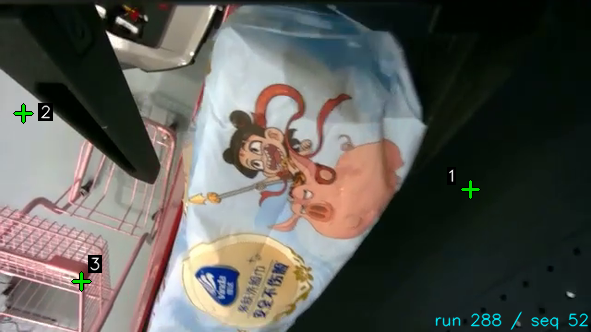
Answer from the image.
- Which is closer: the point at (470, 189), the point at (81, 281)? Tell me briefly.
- The point at (470, 189) is the nearer one.
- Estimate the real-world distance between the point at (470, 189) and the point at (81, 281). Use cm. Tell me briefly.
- ~82.1 centimetres
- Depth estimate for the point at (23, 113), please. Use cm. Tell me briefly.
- It's about 121.5 centimetres away.
